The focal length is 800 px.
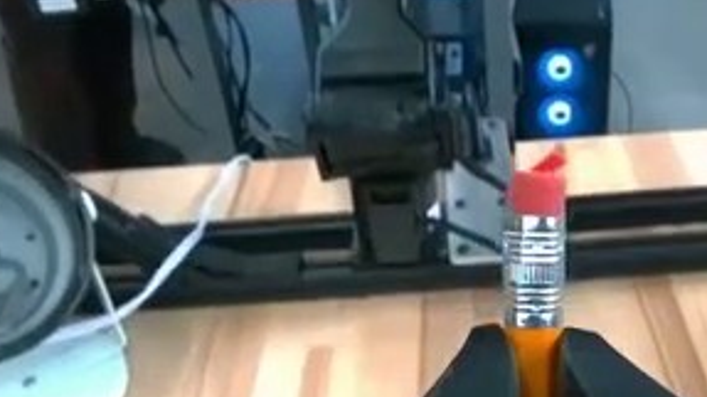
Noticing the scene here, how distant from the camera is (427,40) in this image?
18.31 inches

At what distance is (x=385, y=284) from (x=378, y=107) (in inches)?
5.10

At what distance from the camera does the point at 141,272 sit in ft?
1.751

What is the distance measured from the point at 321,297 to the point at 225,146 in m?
1.245

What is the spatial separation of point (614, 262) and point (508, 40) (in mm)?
1111

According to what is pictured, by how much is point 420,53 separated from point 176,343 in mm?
240

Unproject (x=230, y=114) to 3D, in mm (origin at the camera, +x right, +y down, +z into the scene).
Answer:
(-240, -167, 1673)

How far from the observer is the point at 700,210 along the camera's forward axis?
0.532 meters

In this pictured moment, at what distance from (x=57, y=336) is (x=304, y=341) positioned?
0.141 meters

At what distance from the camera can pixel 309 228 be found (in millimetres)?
578

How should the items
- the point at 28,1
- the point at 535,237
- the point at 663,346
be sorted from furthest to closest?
1. the point at 28,1
2. the point at 663,346
3. the point at 535,237

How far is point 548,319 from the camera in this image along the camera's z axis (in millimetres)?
98

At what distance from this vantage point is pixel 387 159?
0.477 metres

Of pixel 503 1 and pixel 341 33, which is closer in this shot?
pixel 341 33

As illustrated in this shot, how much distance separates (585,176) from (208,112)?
4.063ft

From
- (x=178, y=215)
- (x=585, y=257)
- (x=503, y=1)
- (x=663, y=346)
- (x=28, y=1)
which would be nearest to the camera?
(x=663, y=346)

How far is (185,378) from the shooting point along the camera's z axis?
19.68 inches

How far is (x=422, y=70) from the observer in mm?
459

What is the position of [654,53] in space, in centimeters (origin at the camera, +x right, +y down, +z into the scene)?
(103.4, -50.4, 266.7)

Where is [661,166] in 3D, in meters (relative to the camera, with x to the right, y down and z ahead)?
(0.243, -0.026, 0.607)

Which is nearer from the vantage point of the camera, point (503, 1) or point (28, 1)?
point (503, 1)

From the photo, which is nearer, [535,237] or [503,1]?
[535,237]

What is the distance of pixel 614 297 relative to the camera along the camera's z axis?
1.631 ft
